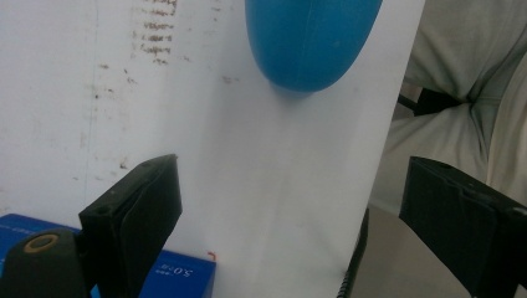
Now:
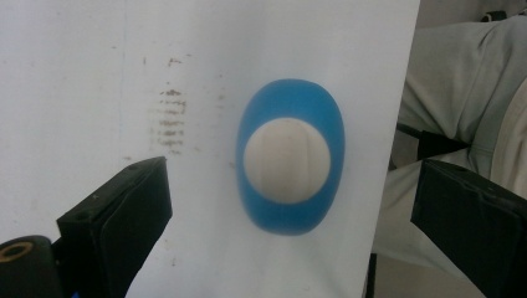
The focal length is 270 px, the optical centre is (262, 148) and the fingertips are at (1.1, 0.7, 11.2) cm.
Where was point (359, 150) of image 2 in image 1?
[372, 70]
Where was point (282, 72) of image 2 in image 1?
out of view
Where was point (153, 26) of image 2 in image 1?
out of view
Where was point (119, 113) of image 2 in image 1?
[97, 11]
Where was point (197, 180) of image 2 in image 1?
[184, 96]
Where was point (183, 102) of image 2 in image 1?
[173, 1]
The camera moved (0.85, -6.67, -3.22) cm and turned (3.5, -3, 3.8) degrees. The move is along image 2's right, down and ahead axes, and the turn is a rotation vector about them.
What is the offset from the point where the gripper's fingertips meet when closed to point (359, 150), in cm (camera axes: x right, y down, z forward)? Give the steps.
Same point in image 1: (372, 70)
Lens distortion: small
Without the rotation = (372, 70) rotated by (-3.5, 3, -3.8) degrees = (382, 78)
Shift in y = 78 - 150 = -72 px
Pixels from centre = 78 - 148 = -70 px
Depth = (focal length · move down - pixels from centre · move ahead) / shift = (270 · (-6.67) - (-70) · (-3.22)) / (-72) = (-1800.9 - 225.4) / (-72) = -2026.3 / (-72) = 28.1 cm
Right of the camera = (x - centre x) · depth / focal length = (359 - 262) · 28.1 / 270 = 10.1 cm
Down from the camera = (y - centre y) · depth / focal length = (150 - 148) · 28.1 / 270 = 0.2 cm
Offset = (right, down, depth) - fingertips = (10.1, 0.2, 28.1) - (1.1, 0.7, 11.2) = (9.0, -0.5, 16.9) cm
Would the fingertips close on that exact spot? no
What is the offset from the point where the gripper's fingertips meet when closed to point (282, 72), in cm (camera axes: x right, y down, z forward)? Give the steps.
Same point in image 1: out of view, so can't triangulate
Estimated depth ≈ 27.8 cm
Right of the camera = (x - centre x) · depth / focal length = (282 - 262) · 27.8 / 270 = 2.1 cm
Down from the camera = (y - centre y) · depth / focal length = (72 - 148) · 27.8 / 270 = -7.8 cm
Offset = (right, down, depth) - fingertips = (2.1, -7.8, 27.8) - (1.1, 0.7, 11.2) = (1.0, -8.5, 16.6) cm
Would the fingertips close on that exact spot? no
